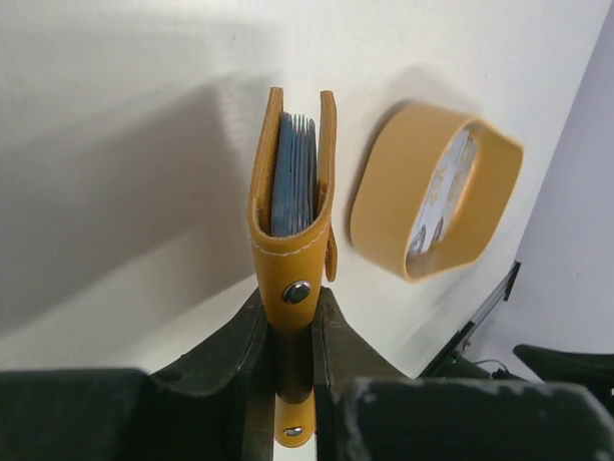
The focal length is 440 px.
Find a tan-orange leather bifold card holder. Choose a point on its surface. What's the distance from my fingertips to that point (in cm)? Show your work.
Where the fingertips would meet: pixel (299, 293), depth ≈ 14.9 cm
Tan-orange leather bifold card holder: pixel (293, 253), depth ≈ 8.9 cm
Ahead = object depth - fingertip depth = 8.9 - 14.9 = -6.0 cm
Right of the fingertips ≈ 0.1 cm
Down from the fingertips ≈ -1.5 cm
Straight-line distance = √(ahead² + right² + down²) = √((-6.0)² + 0.1² + (-1.5)²) = 6.2 cm
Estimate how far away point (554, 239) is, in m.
0.776
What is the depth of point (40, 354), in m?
0.141
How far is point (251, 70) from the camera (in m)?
0.160
